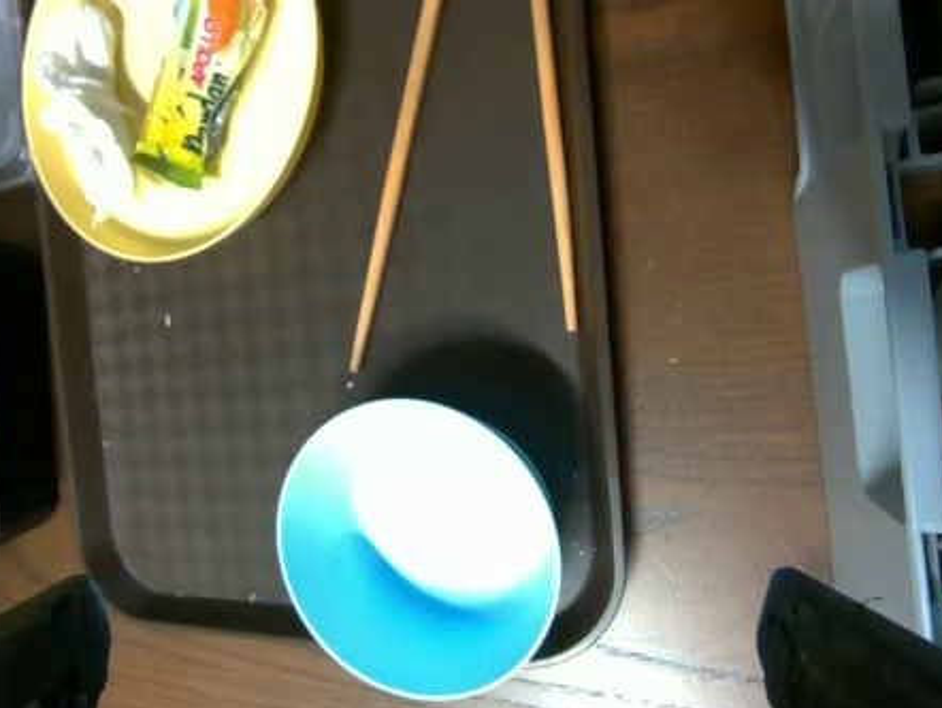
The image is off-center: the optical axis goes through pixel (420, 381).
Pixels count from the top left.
Provide the 3D position vector of the green-and-orange packet in the camera's frame, axes x right, y down, z forward, in mm.
(-117, -124, 340)
